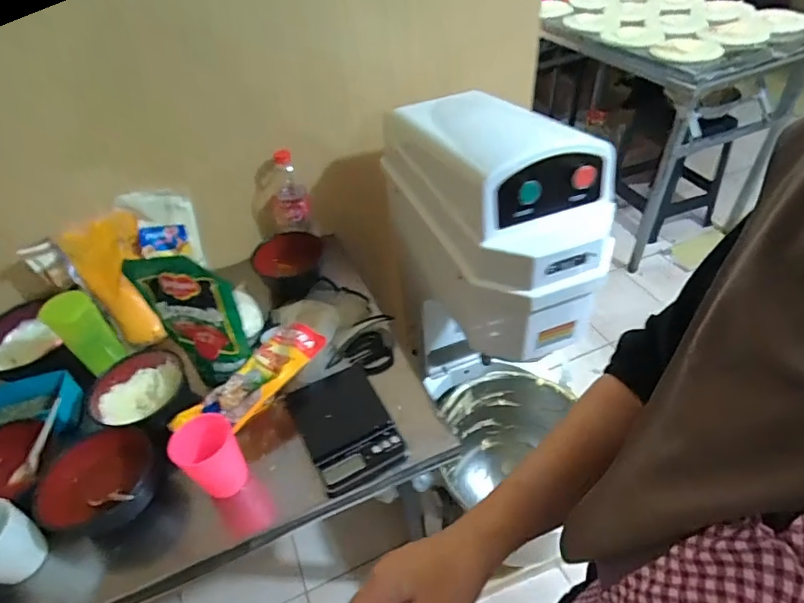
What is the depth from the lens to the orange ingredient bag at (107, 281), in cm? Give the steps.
Opposite edges: (93, 218), (148, 345)
Actual size across the line of sight: about 26.0 cm
Size in the image = sqrt((148 - 93)^2 + (345 - 218)^2) = 138 px
Focal length: about 470 px
Distance = focal length * actual size / size in the image = 470 * 26.0 / 138 = 88.6 cm
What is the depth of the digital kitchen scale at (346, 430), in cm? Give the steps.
Opposite edges: (323, 377), (371, 479)
Actual size across the line of sight: about 17.1 cm
Size in the image = sqrt((371 - 323)^2 + (479 - 377)^2) = 113 px
Distance = focal length * actual size / size in the image = 470 * 17.1 / 113 = 71.1 cm
